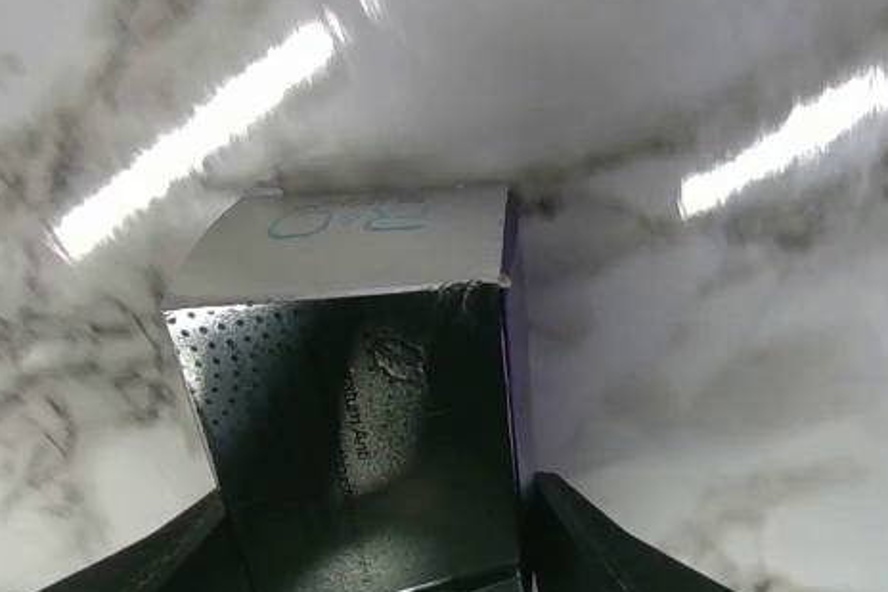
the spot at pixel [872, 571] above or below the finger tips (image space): below
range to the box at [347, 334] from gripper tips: 55 millimeters
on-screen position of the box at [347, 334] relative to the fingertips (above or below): above
